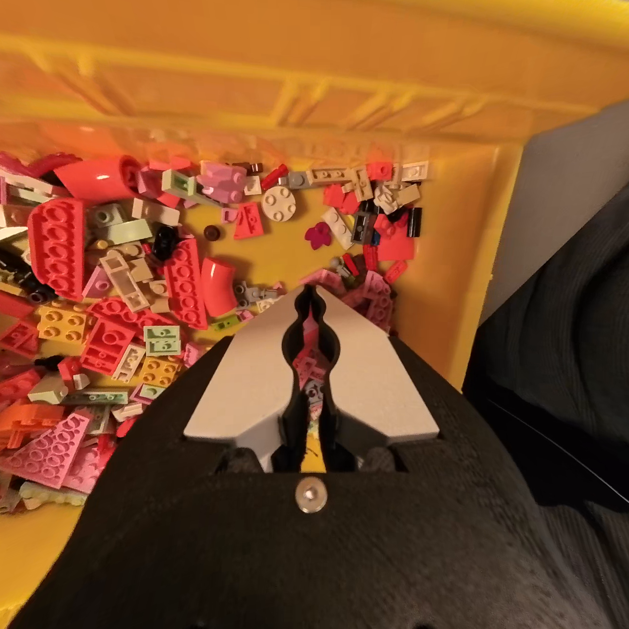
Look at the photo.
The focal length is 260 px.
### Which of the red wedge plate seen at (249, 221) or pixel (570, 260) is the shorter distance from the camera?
the red wedge plate seen at (249, 221)

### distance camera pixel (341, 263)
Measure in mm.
158 millimeters

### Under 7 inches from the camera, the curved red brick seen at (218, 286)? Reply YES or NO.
YES

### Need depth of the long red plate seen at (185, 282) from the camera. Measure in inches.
5.2 inches

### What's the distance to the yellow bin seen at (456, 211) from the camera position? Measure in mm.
134 millimeters

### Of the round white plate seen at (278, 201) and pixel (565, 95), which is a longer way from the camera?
the round white plate seen at (278, 201)

